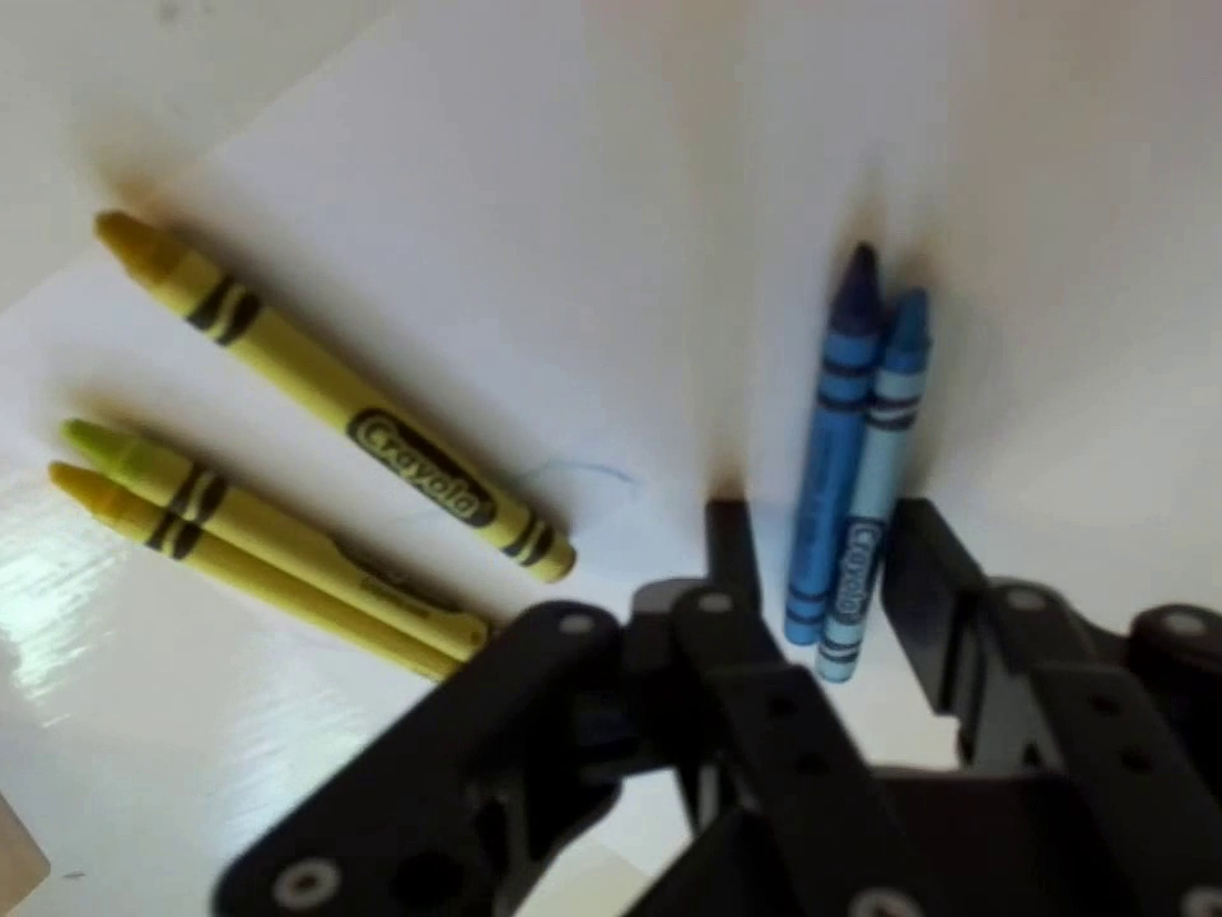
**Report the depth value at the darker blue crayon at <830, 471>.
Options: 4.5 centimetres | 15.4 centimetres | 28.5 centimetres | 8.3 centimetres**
15.4 centimetres

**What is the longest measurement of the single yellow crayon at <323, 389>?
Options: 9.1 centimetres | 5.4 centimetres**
9.1 centimetres

